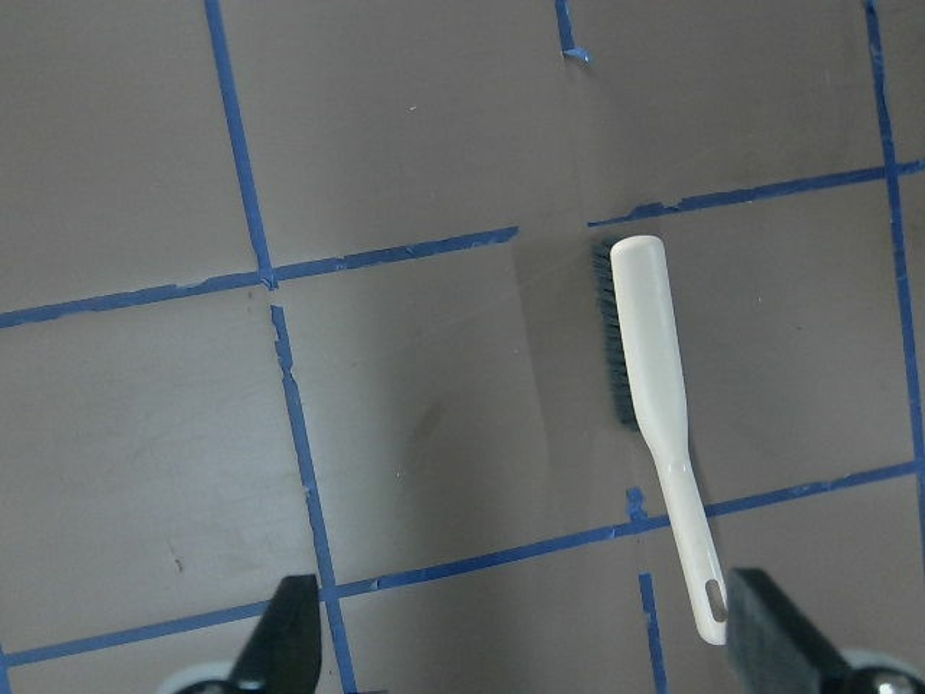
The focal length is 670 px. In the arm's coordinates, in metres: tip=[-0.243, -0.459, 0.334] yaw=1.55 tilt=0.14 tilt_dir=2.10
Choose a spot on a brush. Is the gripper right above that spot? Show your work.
Brush: pixel (630, 268)
Spot straight below the gripper: (432, 410)
Offset right in the picture ≈ 0.133 m
Offset up in the picture ≈ 0.099 m
Picture right, in the arm's axes = (cos(yaw), sin(yaw)) = (cos(1.55), sin(1.55)) = (0.021, 1.000)
Picture up, in the arm's axes = (-sin(yaw), cos(yaw)) = (-1.000, 0.021)
Move = offset right × picture right + offset up × picture up = 0.133 × (0.021, 1.000) + 0.099 × (-1.000, 0.021) = (-0.096, 0.135) m
Target = tip + move = (-0.243, -0.459) + (-0.096, 0.135) = (-0.339, -0.324) m
Length of the move = √((-0.096)² + 0.135²) = 0.166 m
Lined up (within 0.02 m)? 0.166 ≥ 0.02, so no
